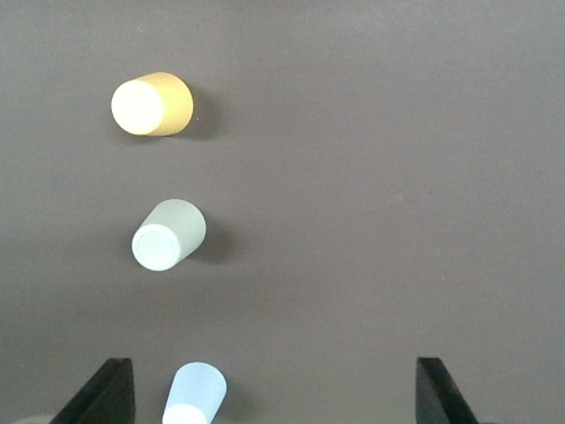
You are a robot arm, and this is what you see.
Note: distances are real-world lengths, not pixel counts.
point (x=290, y=318) distance from point (x=91, y=62):
0.412 m.
point (x=91, y=62) depth:
0.584 m.
point (x=479, y=158) observed depth:
0.582 m.
